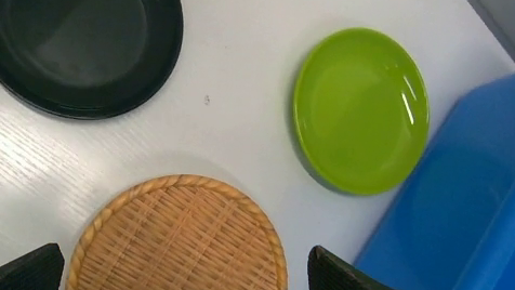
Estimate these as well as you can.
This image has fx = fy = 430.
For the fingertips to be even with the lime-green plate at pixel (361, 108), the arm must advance 23.7 centimetres.
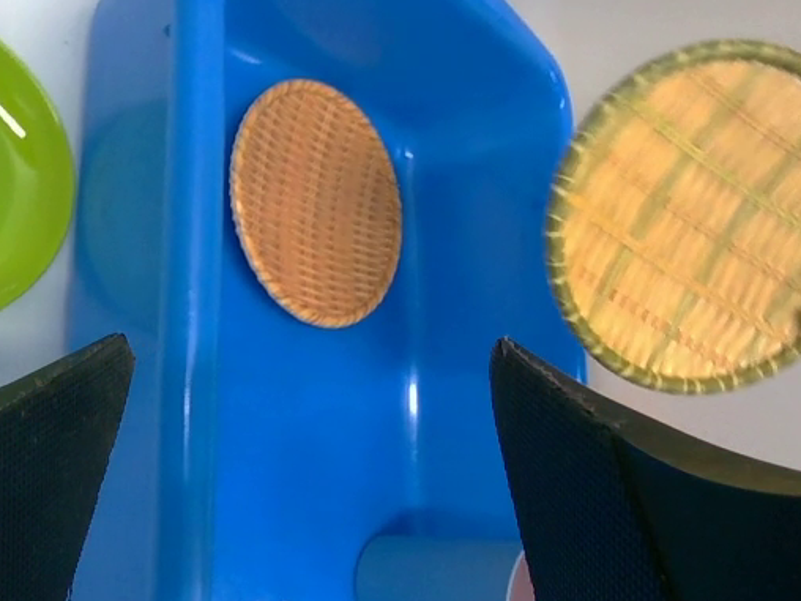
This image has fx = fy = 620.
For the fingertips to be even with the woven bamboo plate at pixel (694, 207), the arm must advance 14.3 centimetres.
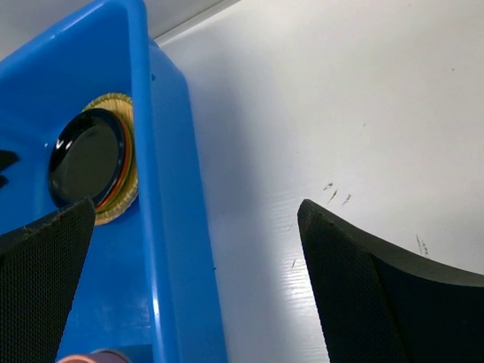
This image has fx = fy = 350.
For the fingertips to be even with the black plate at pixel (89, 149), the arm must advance 24.7 centimetres.
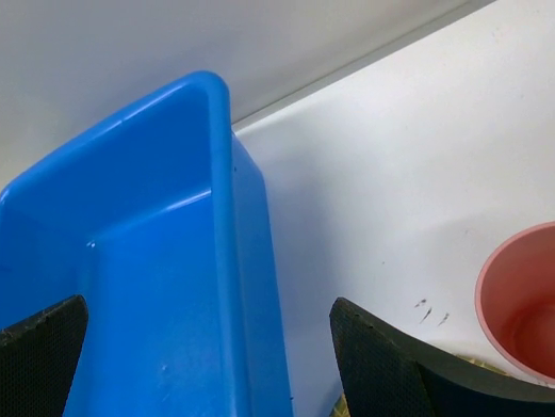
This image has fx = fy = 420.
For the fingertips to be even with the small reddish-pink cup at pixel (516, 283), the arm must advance 7.6 centimetres.
